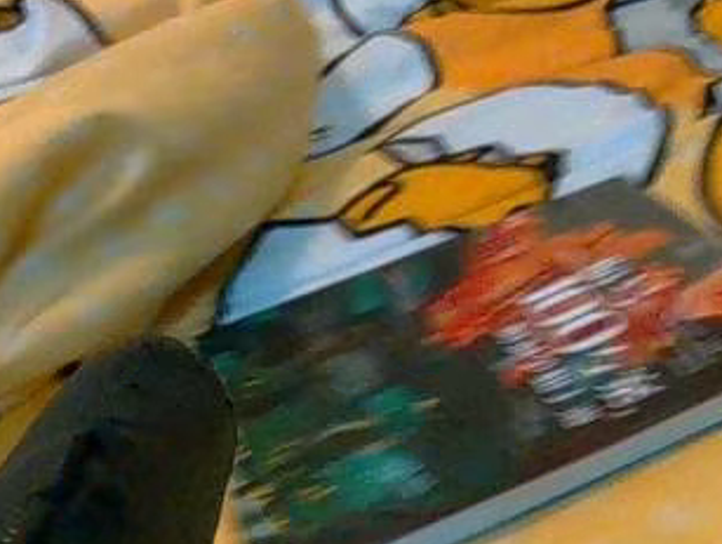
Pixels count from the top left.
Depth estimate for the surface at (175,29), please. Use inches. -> Roughly 16.9 inches.
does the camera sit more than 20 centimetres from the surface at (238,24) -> Yes
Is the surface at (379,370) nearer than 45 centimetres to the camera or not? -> Yes
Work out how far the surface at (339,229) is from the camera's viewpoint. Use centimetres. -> 42.7 centimetres, roughly.
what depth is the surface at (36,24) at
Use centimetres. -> Its depth is about 59.6 centimetres.
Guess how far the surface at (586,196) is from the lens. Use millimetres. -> Depth: 405 millimetres.
